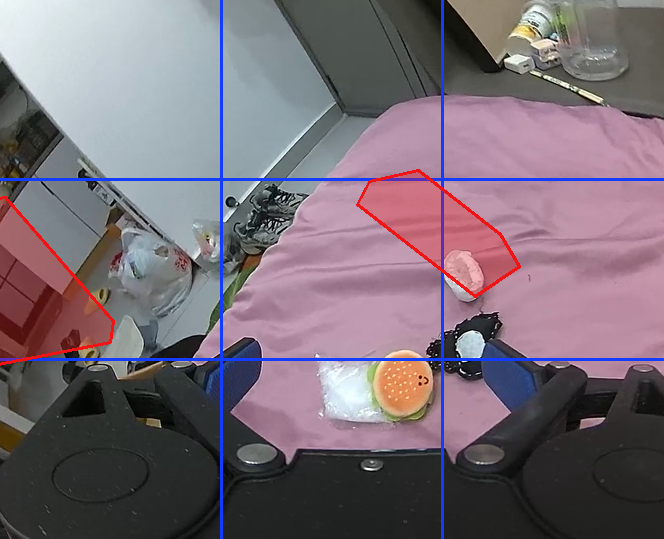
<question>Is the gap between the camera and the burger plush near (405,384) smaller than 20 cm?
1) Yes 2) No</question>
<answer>2)</answer>
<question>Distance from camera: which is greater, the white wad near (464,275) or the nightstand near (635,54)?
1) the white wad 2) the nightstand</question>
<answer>2)</answer>
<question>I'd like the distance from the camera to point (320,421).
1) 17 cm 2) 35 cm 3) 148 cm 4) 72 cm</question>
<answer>2)</answer>
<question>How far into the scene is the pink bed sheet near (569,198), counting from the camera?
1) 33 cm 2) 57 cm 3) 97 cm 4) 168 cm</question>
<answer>1)</answer>
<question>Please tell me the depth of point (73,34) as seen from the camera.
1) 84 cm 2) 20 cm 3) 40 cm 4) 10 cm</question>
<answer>1)</answer>
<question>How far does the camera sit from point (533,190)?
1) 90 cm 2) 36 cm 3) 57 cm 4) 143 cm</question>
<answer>2)</answer>
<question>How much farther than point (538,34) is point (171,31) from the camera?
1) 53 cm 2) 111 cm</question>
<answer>1)</answer>
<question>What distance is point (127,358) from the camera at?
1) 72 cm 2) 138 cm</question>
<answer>2)</answer>
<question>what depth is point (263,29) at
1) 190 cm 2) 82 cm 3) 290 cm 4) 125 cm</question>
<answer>4)</answer>
